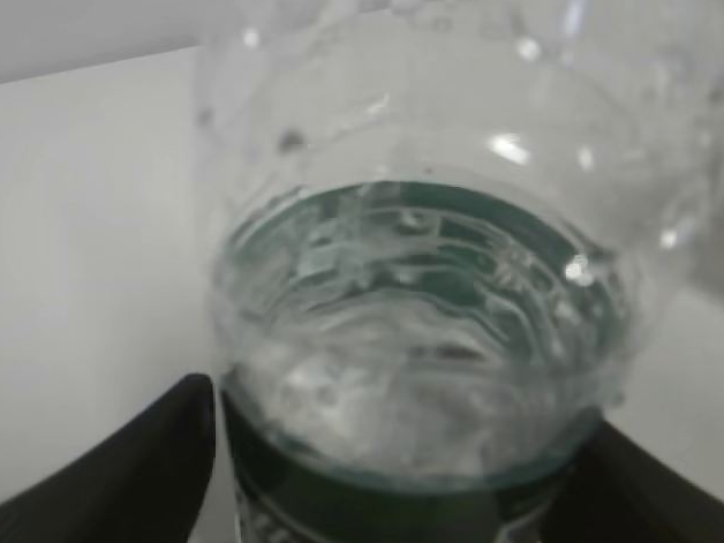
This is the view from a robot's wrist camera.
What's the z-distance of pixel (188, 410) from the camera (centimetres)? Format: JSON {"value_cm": 10.2}
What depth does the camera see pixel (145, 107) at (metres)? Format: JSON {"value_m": 0.319}
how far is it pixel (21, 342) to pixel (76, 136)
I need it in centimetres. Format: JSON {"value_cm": 14.6}
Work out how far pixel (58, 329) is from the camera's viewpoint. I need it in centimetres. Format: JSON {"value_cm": 18.5}
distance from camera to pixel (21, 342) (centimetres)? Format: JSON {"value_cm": 17.9}
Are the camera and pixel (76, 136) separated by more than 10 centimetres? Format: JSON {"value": true}
